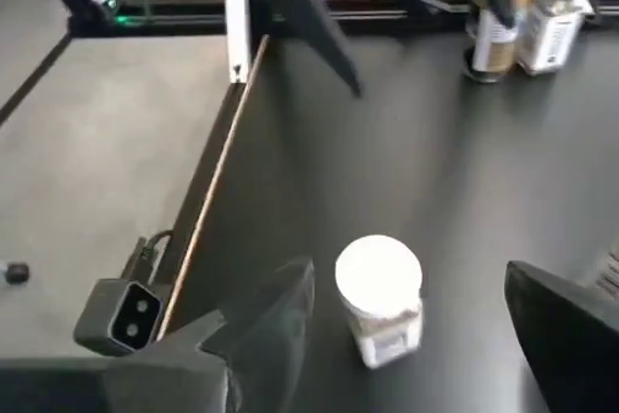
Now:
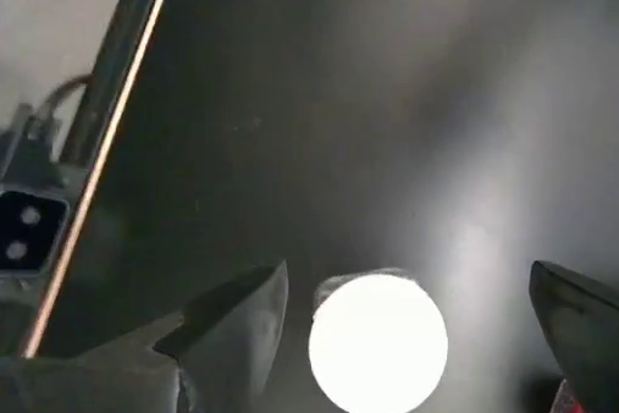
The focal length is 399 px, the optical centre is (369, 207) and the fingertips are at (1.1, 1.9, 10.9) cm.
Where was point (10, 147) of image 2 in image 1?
[133, 262]
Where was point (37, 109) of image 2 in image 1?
[146, 243]
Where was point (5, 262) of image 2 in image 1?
[126, 337]
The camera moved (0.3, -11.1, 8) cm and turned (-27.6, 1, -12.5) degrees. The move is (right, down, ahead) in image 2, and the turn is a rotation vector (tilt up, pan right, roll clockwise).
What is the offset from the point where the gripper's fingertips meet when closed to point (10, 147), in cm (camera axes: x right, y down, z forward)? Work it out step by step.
In image 1: (133, 262)
Lens distortion: small
Corrected for the turn = (133, 262) rotated by (27.6, -1, 12.5) degrees = (118, 4)
Parallax in y = 4 - 147 = -143 px
Pixels from centre = 4 - 207 = -203 px
Depth = (focal length * move down - pixels from centre * move ahead) / parallax = (399 * (-11.1) - (-203) * 8) / (-143) = (-4428.9 - (-1624)) / (-143) = -2804.9 / (-143) = 19.6 cm
Right of the camera ≈ -17.9 cm
Down from the camera ≈ -3.0 cm
Offset = (right, down, depth) - fingertips = (-17.9, -3.0, 19.6) - (1.1, 1.9, 10.9) = (-19.0, -4.9, 8.7) cm
Between the fingers? no
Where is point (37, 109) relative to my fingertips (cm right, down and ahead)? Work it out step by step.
In image 1: (146, 243)
Lens distortion: small
Corrected for the turn = (146, 243) rotated by (27.6, -1, 12.5) degrees = (131, -16)
Parallax in y = -16 - 109 = -125 px
Pixels from centre = -16 - 207 = -223 px
Depth = (focal length * move down - pixels from centre * move ahead) / parallax = (399 * (-11.1) - (-223) * 8) / (-125) = (-4428.9 - (-1784)) / (-125) = -2644.9 / (-125) = 21.2 cm
Right of the camera ≈ -17.9 cm
Down from the camera ≈ -5.3 cm
Offset = (right, down, depth) - fingertips = (-17.9, -5.3, 21.2) - (1.1, 1.9, 10.9) = (-19.0, -7.2, 10.3) cm
Between the fingers? no
